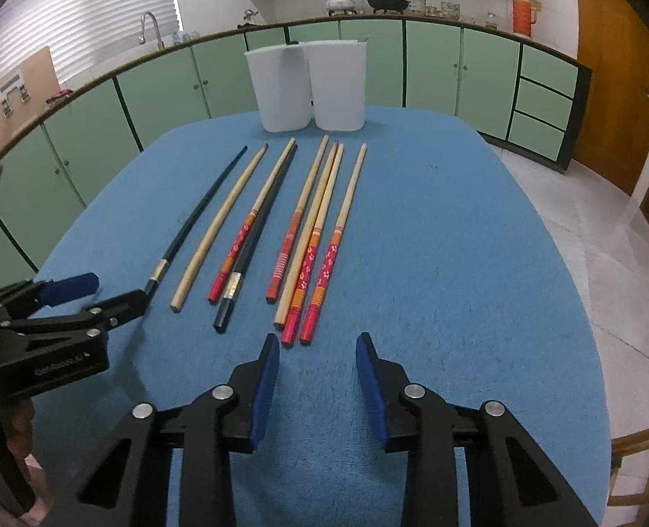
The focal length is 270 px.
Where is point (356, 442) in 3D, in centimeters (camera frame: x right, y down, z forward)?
(1.5, 8.0, 10.3)

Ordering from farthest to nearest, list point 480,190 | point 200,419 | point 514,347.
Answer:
point 480,190 → point 514,347 → point 200,419

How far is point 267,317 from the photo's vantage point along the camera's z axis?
15.2 cm

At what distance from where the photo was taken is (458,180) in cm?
23.5

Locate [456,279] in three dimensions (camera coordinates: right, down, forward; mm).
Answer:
(84, 10, 159)

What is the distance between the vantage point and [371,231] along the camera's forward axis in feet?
0.633

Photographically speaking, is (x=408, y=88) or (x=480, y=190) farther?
(x=408, y=88)

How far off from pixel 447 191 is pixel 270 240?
15.9cm

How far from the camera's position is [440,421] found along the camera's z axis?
0.059 m

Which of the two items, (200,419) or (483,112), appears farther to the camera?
(483,112)

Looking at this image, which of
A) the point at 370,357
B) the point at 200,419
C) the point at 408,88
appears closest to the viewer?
the point at 200,419

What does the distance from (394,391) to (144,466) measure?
75 millimetres

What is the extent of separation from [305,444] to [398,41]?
76.68 inches

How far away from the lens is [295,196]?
9.09 inches

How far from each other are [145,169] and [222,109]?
1456 millimetres

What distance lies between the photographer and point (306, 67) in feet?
0.886

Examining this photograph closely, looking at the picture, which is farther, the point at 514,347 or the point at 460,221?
the point at 460,221

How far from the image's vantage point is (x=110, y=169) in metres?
1.030

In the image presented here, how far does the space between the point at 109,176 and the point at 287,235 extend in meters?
1.455

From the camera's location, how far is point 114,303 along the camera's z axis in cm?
12.6

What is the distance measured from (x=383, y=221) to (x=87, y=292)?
0.248 metres

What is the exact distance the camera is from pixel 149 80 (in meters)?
0.970

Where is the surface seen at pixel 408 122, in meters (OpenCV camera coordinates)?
(0.122, -0.204, 0.344)
